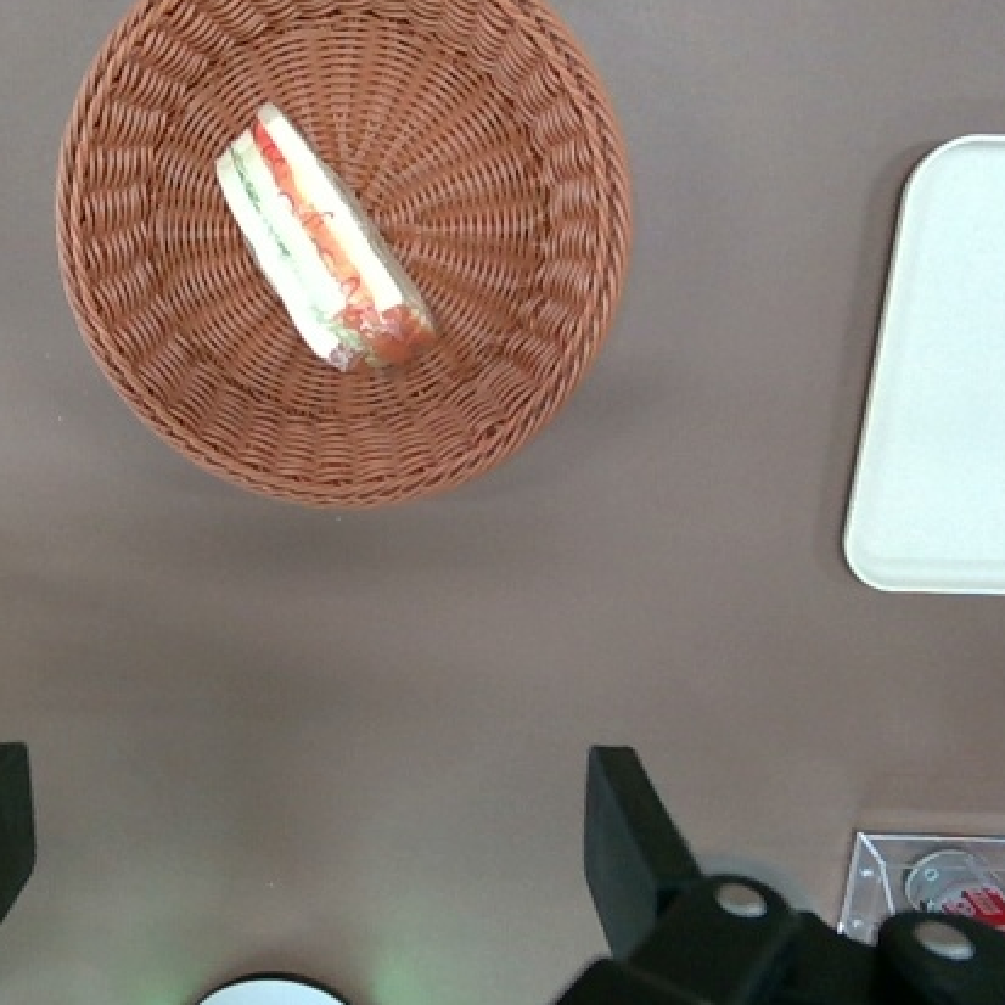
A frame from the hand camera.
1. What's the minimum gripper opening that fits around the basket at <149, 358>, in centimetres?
29.0 centimetres
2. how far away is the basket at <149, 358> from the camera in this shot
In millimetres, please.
522 millimetres
